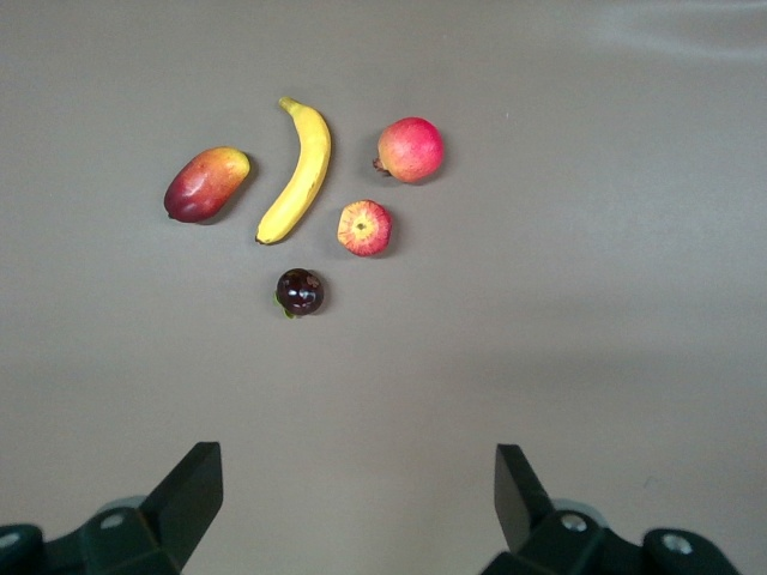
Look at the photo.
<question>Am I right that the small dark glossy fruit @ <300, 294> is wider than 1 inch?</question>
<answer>yes</answer>
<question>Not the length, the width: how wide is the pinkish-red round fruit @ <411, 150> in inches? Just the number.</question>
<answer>3.1</answer>
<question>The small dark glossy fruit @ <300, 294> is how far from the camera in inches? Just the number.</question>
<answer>22.8</answer>
